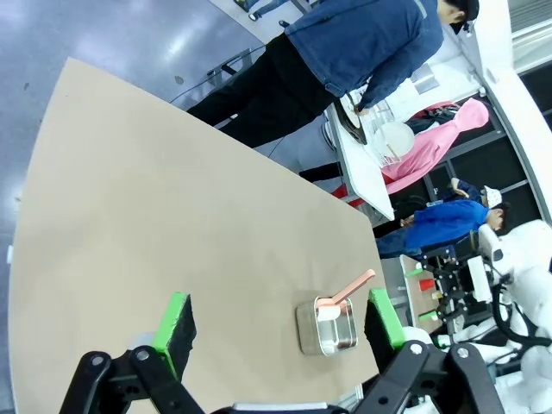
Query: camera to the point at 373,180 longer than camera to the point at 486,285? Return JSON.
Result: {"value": true}
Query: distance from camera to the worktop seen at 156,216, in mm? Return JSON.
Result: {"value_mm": 442}
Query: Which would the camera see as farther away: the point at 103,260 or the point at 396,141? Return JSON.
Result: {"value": "point at 396,141"}
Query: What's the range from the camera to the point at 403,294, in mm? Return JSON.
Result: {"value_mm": 1946}
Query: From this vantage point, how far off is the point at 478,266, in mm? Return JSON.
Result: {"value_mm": 443}
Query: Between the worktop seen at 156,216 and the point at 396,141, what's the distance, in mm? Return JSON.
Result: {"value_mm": 1624}
